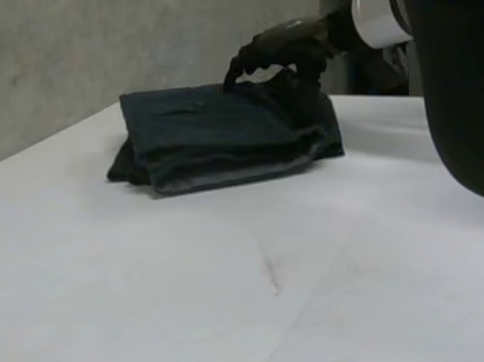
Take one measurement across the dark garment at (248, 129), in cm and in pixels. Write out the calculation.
Actual size ~ 25.2 cm
Edge pixels: (121, 149), (334, 116)
Size in the image = sqrt((334 - 121)**2 + (149 - 116)**2) = 216 px
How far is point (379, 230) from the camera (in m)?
0.437
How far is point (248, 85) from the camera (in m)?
0.676
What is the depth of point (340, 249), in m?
0.422
